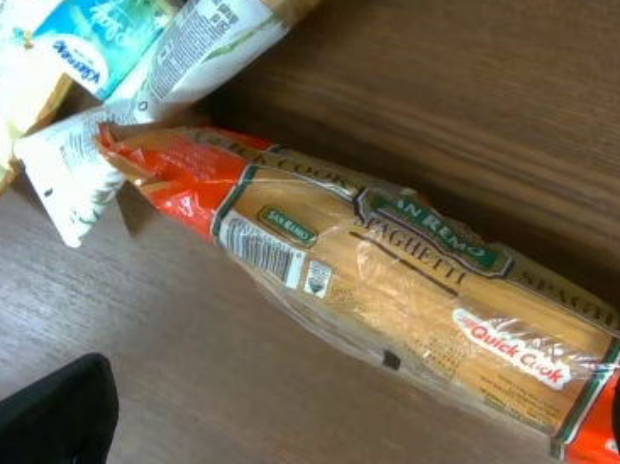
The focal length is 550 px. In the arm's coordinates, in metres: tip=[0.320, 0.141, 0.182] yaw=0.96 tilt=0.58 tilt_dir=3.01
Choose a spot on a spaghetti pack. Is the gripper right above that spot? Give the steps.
Spaghetti pack: pixel (409, 297)
Going straight down, the gripper lands at: (458, 295)
Gap right in the image ~ -0.021 m
Gap up in the image ~ -0.001 m
Image right, in the arm's axes = (cos(yaw), sin(yaw)) = (cos(0.96), sin(0.96)) = (0.574, 0.819)
Image up, in the arm's axes = (-sin(yaw), cos(yaw)) = (-0.819, 0.574)
Move = gap right * image right + gap up * image up = -0.021 * (0.574, 0.819) + (-0.001) * (-0.819, 0.574) = (-0.011, -0.018) m
Goal = tip + move = (0.320, 0.141) + (-0.011, -0.018) = (0.309, 0.123) m
Length of the move = sqrt((-0.011)**2 + (-0.018)**2) = 0.021 m
Lined up (within 0.02 m)? 0.021 >= 0.02, so no
